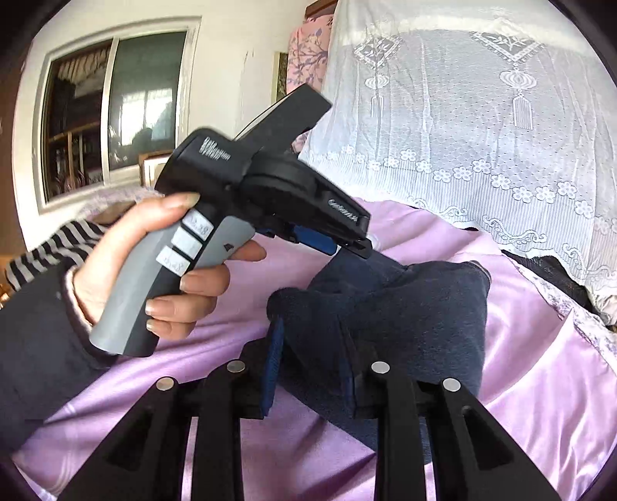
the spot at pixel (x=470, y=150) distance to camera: 17.1 inches
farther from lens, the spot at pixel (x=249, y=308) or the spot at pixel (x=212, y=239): the spot at pixel (x=249, y=308)
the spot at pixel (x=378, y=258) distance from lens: 10.5 inches
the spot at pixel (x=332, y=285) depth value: 9.0 inches
